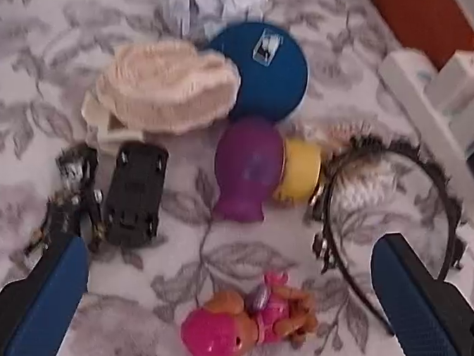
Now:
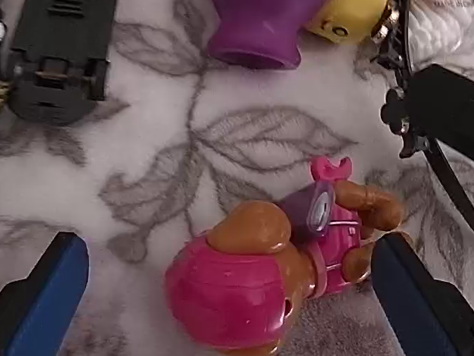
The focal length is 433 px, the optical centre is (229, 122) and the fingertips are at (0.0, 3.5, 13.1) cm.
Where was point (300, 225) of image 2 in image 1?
[250, 303]
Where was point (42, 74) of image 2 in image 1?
[123, 221]
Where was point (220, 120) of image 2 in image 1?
[218, 249]
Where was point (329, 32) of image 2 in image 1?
[284, 200]
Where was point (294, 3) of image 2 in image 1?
[258, 188]
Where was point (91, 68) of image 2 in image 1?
[149, 219]
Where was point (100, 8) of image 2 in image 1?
[154, 187]
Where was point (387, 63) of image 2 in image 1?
[317, 218]
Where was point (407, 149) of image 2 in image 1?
[326, 268]
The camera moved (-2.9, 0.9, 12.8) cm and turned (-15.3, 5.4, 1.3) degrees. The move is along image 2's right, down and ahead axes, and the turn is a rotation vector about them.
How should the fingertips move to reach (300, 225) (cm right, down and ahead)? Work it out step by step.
In image 1: (250, 303)
Lens distortion: large, but it has little effect on this depth
Corrected for the turn = (250, 303) rotated by (15.3, -5.4, -1.3) degrees = (211, 178)
Disparity in x = 211 - 300 = -89 px
Pixels from centre = 211 - 229 = -18 px
Depth = (focal length × move right - pixels from centre × move ahead) / disparity = (433 × (-2.9) - (-18) × 12.8) / (-89) = (-1255.7 - (-230.4)) / (-89) = -1025.3 / (-89) = 11.5 cm
Right of the camera = (x - centre x) × depth / focal length = (300 - 229) × 11.5 / 433 = 1.9 cm
Down from the camera = (y - centre y) × depth / focal length = (225 - 122) × 11.5 / 433 = 2.7 cm
Offset = (right, down, depth) - fingertips = (1.9, 2.7, 11.5) - (0.0, 3.5, 13.1) = (1.9, -0.8, -1.6) cm
Between the fingers? maybe
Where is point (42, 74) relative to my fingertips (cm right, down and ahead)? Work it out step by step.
In image 1: (123, 221)
Lens distortion: too large to triangulate
Estimated depth ≈ 12.7 cm
Right of the camera ≈ -5.9 cm
Down from the camera ≈ -1.5 cm
Offset = (right, down, depth) - fingertips = (-5.9, -1.5, 12.7) - (0.0, 3.5, 13.1) = (-5.9, -5.0, -0.4) cm
Between the fingers? no
